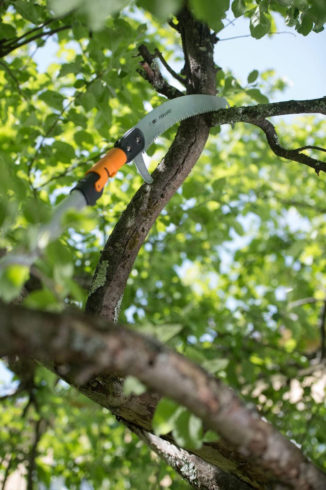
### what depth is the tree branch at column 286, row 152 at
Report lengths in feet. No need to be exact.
Approximately 6 ft

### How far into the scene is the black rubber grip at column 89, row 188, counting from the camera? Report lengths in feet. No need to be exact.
Approximately 5 ft

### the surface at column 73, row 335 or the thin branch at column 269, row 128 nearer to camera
The surface at column 73, row 335

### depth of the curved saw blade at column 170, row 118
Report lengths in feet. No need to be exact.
Approximately 6 ft

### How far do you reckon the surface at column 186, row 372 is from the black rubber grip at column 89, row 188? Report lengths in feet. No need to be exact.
Approximately 2 ft

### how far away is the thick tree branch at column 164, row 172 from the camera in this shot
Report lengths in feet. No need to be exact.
Approximately 6 ft

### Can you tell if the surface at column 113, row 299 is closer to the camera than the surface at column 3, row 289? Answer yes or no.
No

